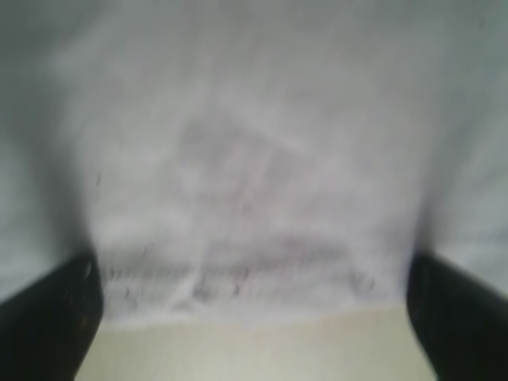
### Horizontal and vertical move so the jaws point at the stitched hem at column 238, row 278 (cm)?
left: 0.6cm, then up: 0.2cm

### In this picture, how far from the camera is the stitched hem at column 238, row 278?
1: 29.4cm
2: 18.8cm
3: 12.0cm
3: 12.0cm

